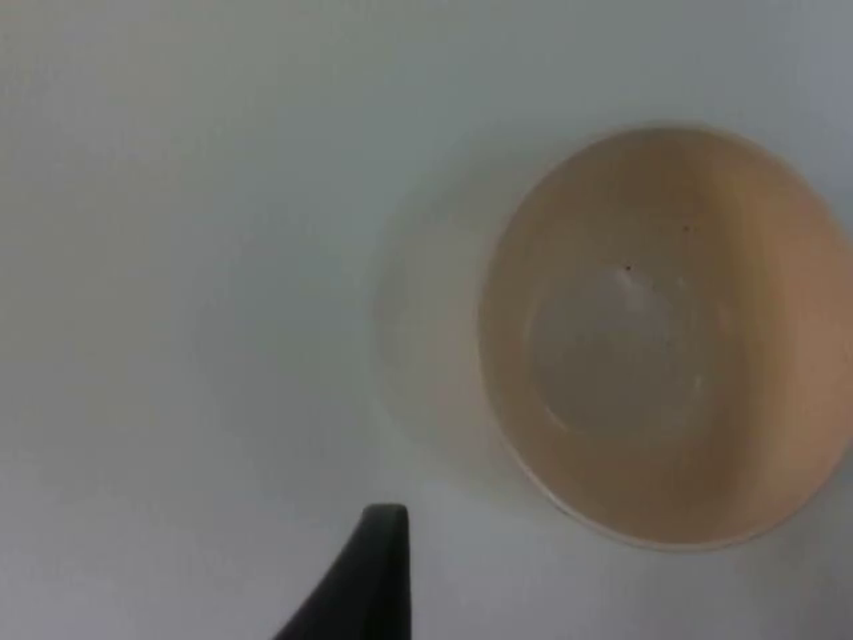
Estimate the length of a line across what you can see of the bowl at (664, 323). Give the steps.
Physical span ≈ 14.5 cm
Opposite edges: (665, 128), (665, 547)
Span in the image = 547 - 128 = 419 px
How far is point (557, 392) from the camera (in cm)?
33.3
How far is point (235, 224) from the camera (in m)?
0.317
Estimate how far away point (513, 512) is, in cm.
32.4
